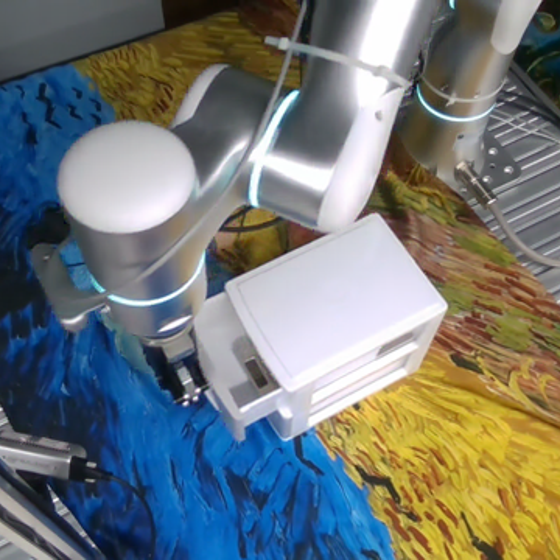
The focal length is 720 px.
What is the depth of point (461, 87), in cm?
103.9
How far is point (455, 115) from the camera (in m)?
1.089
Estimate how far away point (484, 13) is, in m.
0.920
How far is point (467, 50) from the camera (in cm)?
98.6
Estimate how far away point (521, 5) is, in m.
0.893
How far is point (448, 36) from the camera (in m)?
1.000
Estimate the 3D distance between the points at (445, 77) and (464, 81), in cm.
2.8
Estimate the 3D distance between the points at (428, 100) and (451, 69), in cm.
8.2
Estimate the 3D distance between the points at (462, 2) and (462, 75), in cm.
11.7
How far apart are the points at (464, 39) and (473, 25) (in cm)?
2.9
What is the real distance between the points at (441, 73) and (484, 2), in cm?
14.6
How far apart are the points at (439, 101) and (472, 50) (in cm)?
11.0
